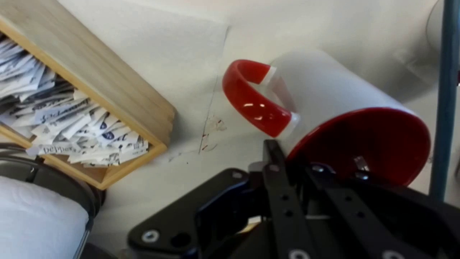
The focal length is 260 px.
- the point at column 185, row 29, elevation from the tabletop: 0 mm
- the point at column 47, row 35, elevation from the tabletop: 43 mm
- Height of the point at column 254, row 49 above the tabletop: 0 mm
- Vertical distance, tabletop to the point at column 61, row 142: 65 mm
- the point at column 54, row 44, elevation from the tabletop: 46 mm
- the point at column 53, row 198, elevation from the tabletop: 52 mm
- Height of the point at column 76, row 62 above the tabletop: 47 mm
